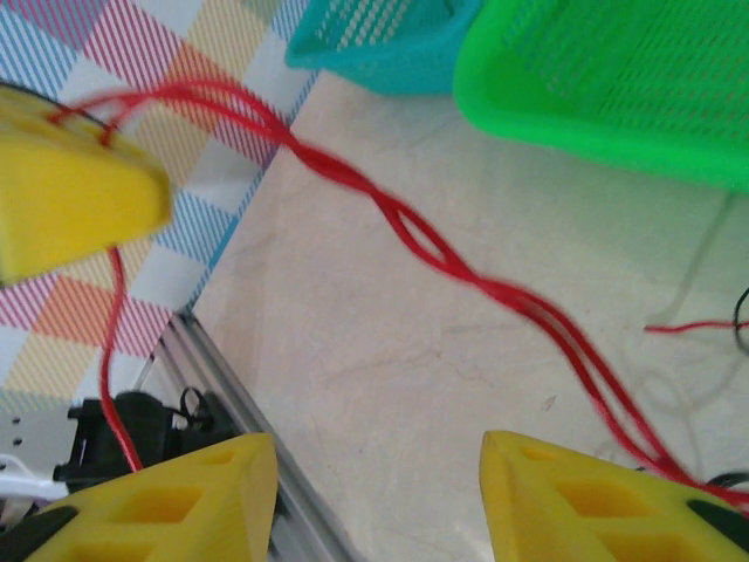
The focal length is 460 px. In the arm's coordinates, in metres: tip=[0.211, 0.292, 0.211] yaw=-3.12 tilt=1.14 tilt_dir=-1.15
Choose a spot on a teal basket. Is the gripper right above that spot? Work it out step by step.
Teal basket: pixel (396, 47)
Going straight down, the gripper lands at: (645, 508)
Gap right in the image ≈ -0.052 m
Gap up in the image ≈ 0.298 m
Image right, in the arm's axes = (cos(yaw), sin(yaw)) = (cos(-3.12), sin(-3.12)) = (-1.000, -0.022)
Image up, in the arm's axes = (-sin(yaw), cos(yaw)) = (0.022, -1.000)
Move = gap right · image right + gap up · image up = -0.052 · (-1.000, -0.022) + 0.298 · (0.022, -1.000) = (0.059, -0.297) m
Target = tip + move = (0.211, 0.292) + (0.059, -0.297) = (0.270, -0.005) m
Distance to move = √(0.059² + (-0.297)²) = 0.303 m
Lined up (within 0.02 m)? 0.303 ≥ 0.02, so no
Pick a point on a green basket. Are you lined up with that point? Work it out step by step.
Green basket: pixel (636, 82)
Going straight down, the gripper lands at: (645, 508)
Gap right in the image ≈ 0.069 m
Gap up in the image ≈ 0.249 m
Image right, in the arm's axes = (cos(yaw), sin(yaw)) = (cos(-3.12), sin(-3.12)) = (-1.000, -0.022)
Image up, in the arm's axes = (-sin(yaw), cos(yaw)) = (0.022, -1.000)
Move = gap right · image right + gap up · image up = 0.069 · (-1.000, -0.022) + 0.249 · (0.022, -1.000) = (-0.064, -0.251) m
Target = tip + move = (0.211, 0.292) + (-0.064, -0.251) = (0.147, 0.041) m
Distance to move = √((-0.064)² + (-0.251)²) = 0.259 m
Lined up (within 0.02 m)? 0.259 ≥ 0.02, so no
